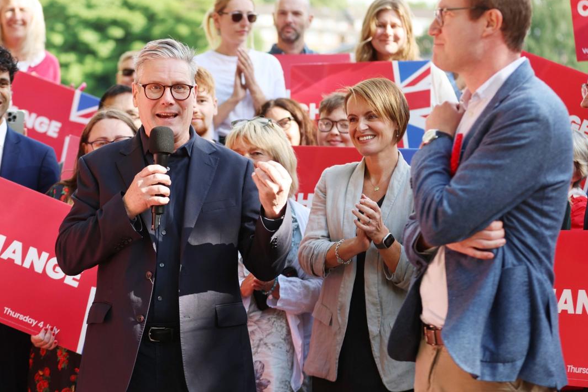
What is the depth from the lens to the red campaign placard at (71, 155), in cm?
592.6
